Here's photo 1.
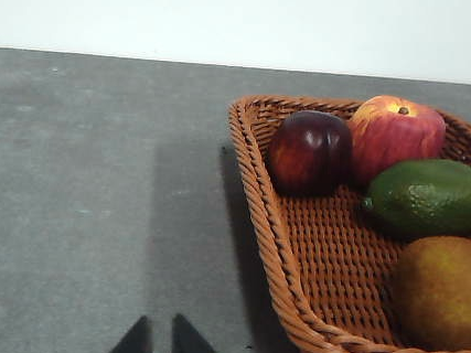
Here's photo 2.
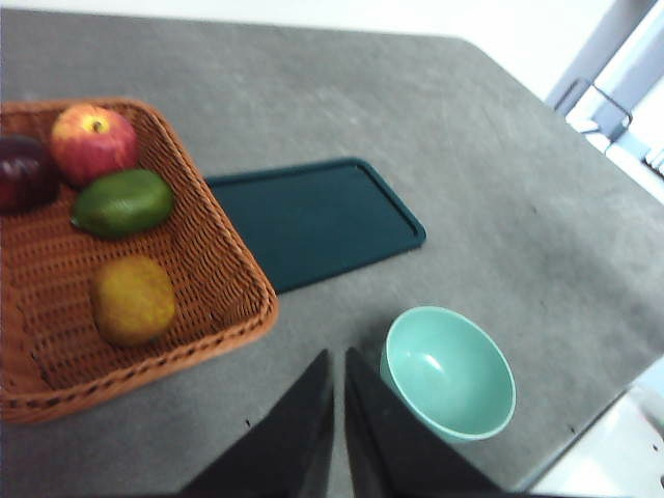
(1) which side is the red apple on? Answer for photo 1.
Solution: right
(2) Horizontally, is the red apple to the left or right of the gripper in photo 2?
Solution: left
